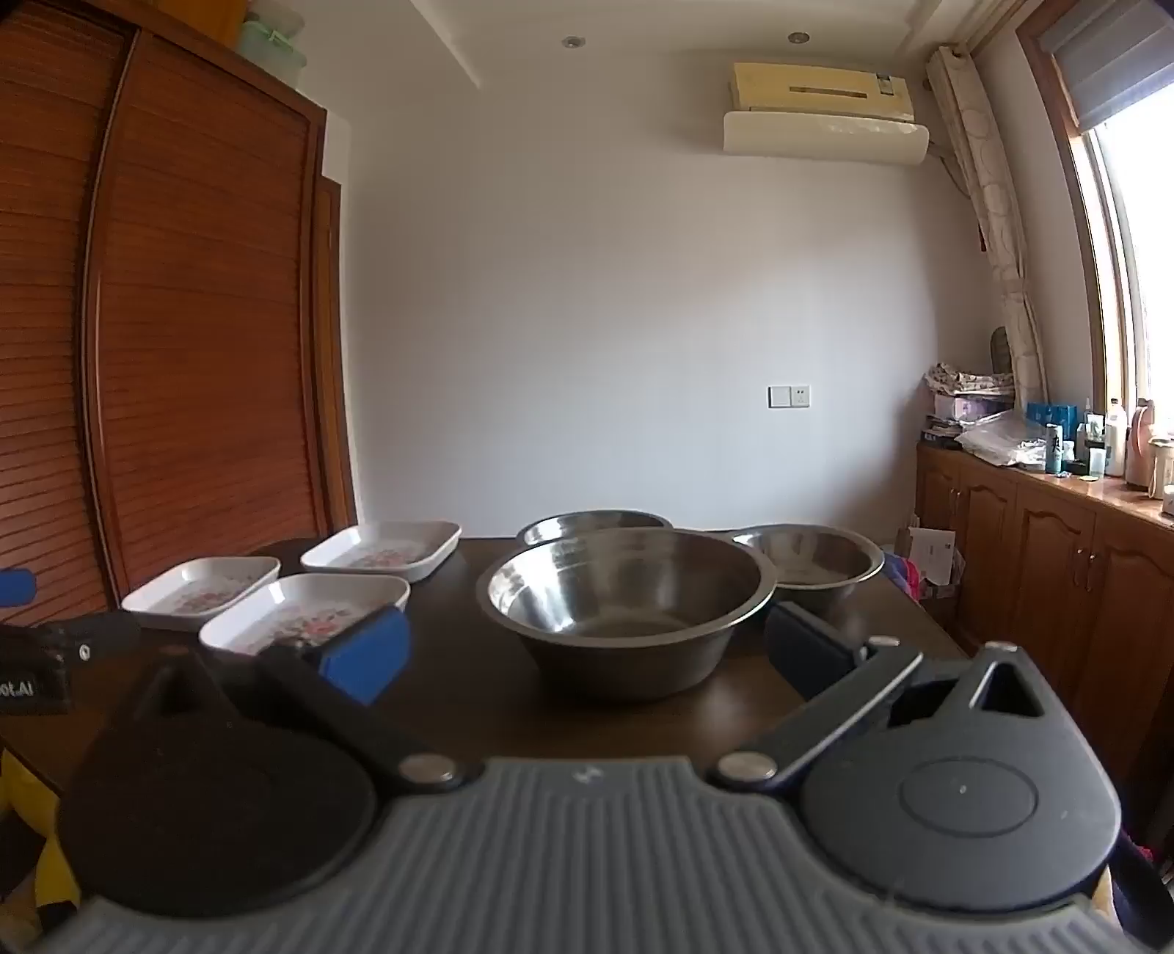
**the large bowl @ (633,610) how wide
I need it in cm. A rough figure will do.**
13 cm

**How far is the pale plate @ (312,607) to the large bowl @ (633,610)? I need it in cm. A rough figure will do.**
26 cm

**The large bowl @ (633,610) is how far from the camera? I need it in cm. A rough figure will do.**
36 cm

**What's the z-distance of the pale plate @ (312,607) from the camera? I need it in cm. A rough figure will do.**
39 cm

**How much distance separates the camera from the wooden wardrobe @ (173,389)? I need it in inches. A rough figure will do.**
32 in

